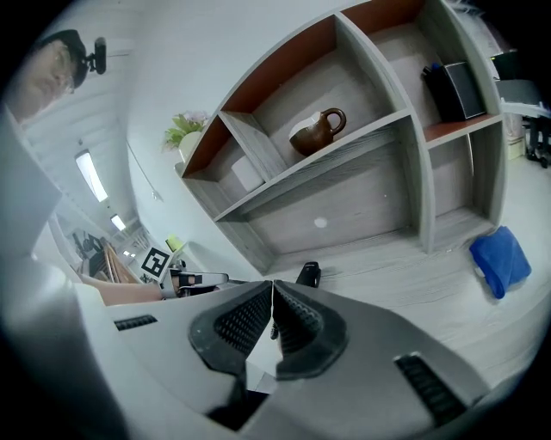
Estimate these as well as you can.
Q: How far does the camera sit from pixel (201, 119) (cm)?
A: about 36.5 centimeters
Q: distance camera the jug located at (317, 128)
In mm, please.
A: about 225 millimeters
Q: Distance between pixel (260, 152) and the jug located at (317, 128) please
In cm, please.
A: about 14.2 centimeters
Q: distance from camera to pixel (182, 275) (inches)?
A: about 8.6 inches
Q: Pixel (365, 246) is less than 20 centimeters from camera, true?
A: no
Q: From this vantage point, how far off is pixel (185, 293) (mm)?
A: about 210 millimeters
